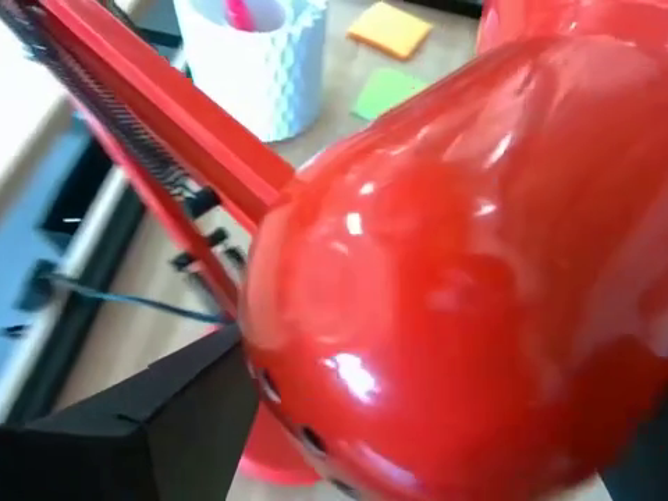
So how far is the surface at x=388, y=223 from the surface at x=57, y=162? 47.4 centimeters
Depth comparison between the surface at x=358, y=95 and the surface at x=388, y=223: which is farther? The surface at x=358, y=95
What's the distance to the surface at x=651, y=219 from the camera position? 5.8 centimeters
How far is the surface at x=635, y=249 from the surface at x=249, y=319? 5.9 centimeters
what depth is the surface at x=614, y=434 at 5.9 centimeters
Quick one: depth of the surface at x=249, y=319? 7.6 centimeters
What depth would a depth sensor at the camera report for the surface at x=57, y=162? 44.4 centimeters
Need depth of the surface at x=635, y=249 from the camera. 5.8 centimeters
